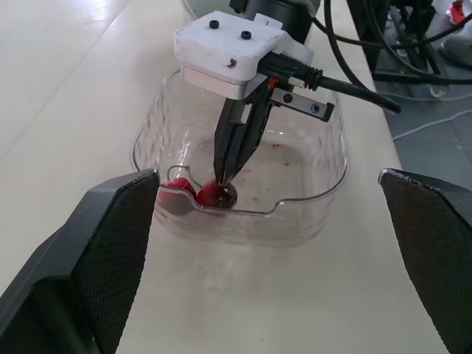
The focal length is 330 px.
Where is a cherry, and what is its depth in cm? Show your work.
Position in the image: (212, 196)
Edge pixels: (200, 190), (236, 200)
Apparent size = √((236 - 200)² + (200 - 190)²) = 37 px
Actual size ≈ 3.1 cm
Depth = focal length · actual size / apparent size = 330 · 3.1 / 37 = 27.6 cm
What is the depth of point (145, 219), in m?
0.09
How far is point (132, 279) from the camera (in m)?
0.08
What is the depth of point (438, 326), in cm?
7.1
